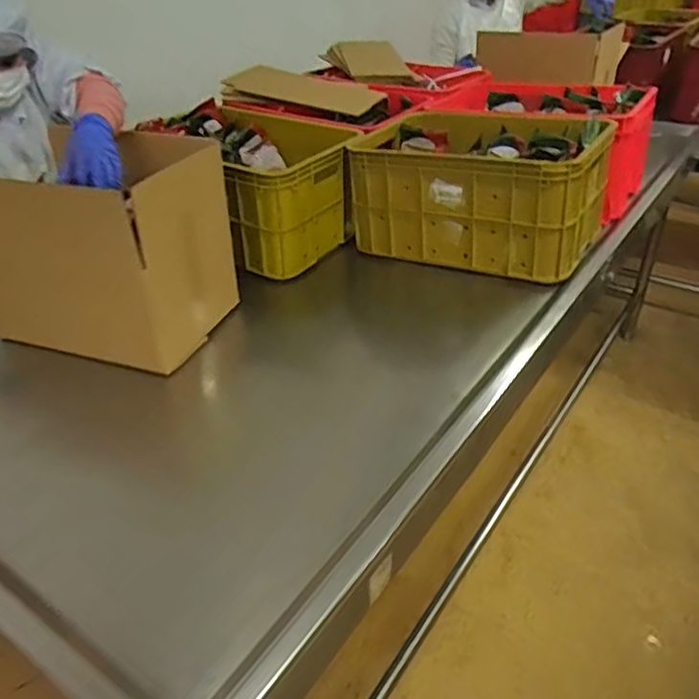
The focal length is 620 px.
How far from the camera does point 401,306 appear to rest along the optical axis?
141.0 centimetres

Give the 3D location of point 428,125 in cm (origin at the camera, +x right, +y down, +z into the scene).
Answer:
(19.3, -54.5, 151.2)

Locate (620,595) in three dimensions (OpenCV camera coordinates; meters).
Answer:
(0.691, 0.625, 1.579)

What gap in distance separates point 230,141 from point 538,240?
2.658 ft

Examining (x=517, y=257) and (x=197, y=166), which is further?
(x=517, y=257)

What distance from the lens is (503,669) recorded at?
55.95 inches

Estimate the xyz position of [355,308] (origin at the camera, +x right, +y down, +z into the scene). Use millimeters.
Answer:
(14, -94, 1437)

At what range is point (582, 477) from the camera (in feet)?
6.21

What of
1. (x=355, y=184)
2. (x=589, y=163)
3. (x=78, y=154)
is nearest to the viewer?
(x=78, y=154)

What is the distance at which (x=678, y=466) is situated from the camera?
1951 millimetres

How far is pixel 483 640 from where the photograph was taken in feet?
4.85

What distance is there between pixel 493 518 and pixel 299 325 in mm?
685

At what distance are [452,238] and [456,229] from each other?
2.4cm

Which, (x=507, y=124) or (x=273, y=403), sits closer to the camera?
(x=273, y=403)

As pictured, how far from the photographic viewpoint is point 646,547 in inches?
66.01

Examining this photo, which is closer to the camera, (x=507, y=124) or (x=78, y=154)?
(x=78, y=154)

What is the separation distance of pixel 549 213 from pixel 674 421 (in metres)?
1.31

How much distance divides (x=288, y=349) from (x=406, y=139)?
617 mm

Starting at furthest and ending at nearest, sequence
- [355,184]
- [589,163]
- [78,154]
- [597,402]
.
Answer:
[597,402] → [355,184] → [589,163] → [78,154]

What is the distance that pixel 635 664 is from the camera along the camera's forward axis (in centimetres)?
143.7

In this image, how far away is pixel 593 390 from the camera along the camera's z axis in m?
2.28

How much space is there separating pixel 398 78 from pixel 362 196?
76.2 centimetres

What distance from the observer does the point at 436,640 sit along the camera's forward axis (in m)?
1.46
